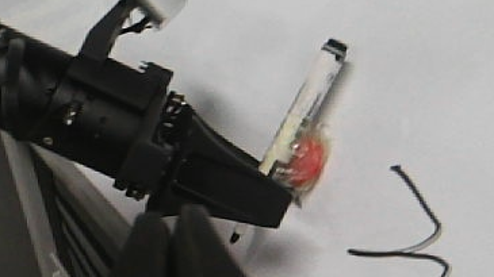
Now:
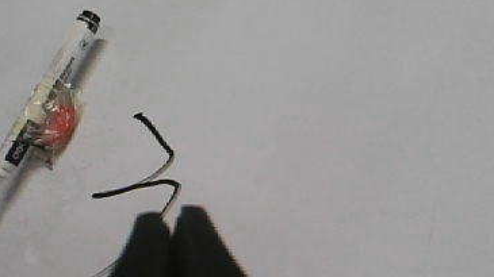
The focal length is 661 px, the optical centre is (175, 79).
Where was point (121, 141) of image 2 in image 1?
[377, 195]
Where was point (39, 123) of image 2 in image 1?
[287, 163]
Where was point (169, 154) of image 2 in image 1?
[436, 226]
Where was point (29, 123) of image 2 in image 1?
[277, 164]
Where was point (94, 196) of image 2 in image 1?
[349, 252]
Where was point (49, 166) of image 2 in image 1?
[298, 204]
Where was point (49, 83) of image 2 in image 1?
[295, 121]
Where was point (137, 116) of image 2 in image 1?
[394, 169]
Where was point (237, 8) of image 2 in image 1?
out of view
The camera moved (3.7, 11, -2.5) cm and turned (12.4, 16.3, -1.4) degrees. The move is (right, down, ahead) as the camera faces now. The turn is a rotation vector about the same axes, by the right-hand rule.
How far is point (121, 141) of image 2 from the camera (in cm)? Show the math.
In image 1: (377, 195)
Lens distortion: small
Without the rotation = (377, 195) rotated by (-12.4, -16.3, 1.4) degrees = (184, 345)
Parallax in y = 345 - 141 = 204 px
Pixels from centre = 345 - 79 = 266 px
Depth = (focal length * move down - pixels from centre * move ahead) / parallax = (661 * 11 - 266 * (-2.5)) / 204 = (7271 - (-665)) / 204 = 7936 / 204 = 38.9 cm
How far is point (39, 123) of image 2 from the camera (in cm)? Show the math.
In image 1: (287, 163)
Lens distortion: small
Without the rotation = (287, 163) rotated by (-12.4, -16.3, 1.4) degrees = (94, 315)
Parallax in y = 315 - 123 = 192 px
Pixels from centre = 315 - 79 = 236 px
Depth = (focal length * move down - pixels from centre * move ahead) / parallax = (661 * 11 - 236 * (-2.5)) / 192 = (7271 - (-590)) / 192 = 7861 / 192 = 40.9 cm
